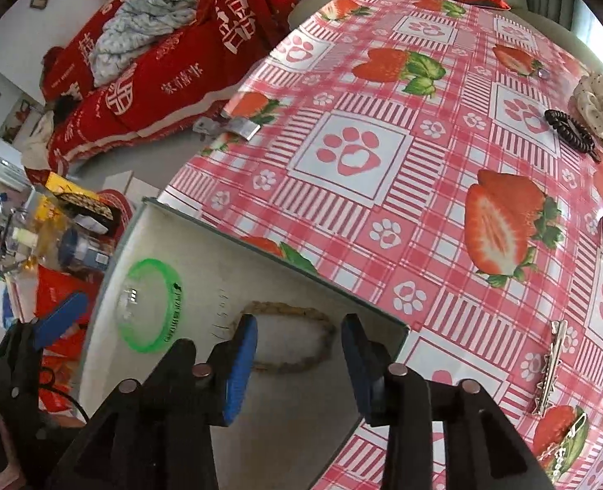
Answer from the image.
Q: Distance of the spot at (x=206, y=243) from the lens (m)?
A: 0.169 m from the camera.
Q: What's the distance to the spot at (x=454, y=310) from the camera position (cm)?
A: I'd say 12.3 cm.
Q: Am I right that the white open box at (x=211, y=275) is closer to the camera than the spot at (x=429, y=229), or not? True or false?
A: False
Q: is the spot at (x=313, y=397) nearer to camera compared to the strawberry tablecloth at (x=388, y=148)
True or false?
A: True
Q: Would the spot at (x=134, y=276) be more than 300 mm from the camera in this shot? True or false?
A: False
